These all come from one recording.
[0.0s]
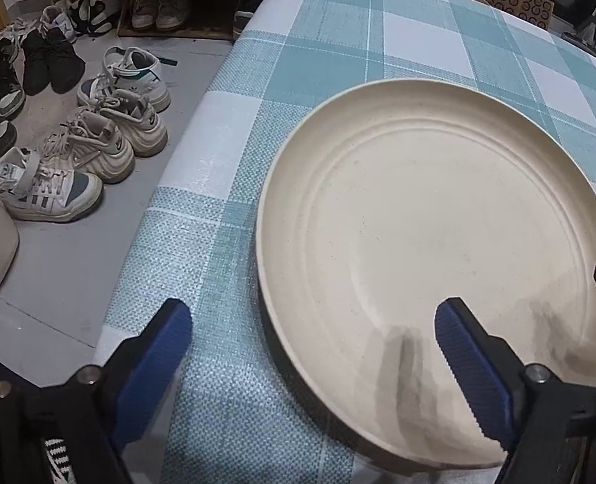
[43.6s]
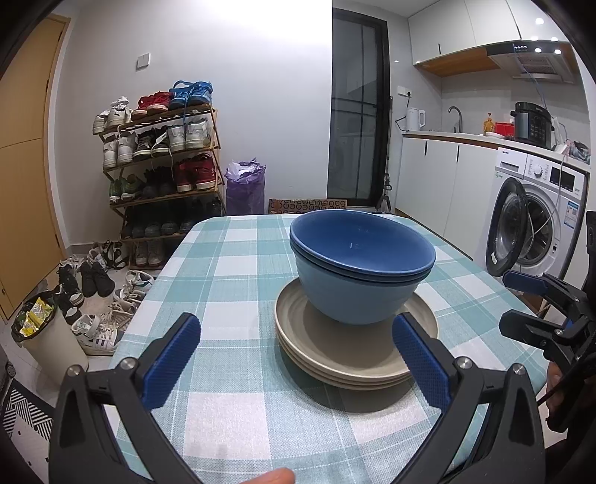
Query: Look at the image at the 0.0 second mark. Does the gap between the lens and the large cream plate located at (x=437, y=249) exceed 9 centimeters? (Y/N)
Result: Y
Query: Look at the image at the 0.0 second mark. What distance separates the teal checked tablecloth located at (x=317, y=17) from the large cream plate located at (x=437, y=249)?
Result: Going straight from the teal checked tablecloth located at (x=317, y=17) to the large cream plate located at (x=437, y=249) covers 21.1 centimeters.
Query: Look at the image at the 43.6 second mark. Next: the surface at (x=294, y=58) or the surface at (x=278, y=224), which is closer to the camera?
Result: Looking at the surface at (x=294, y=58) and the surface at (x=278, y=224), what sits nearer the lens is the surface at (x=278, y=224).
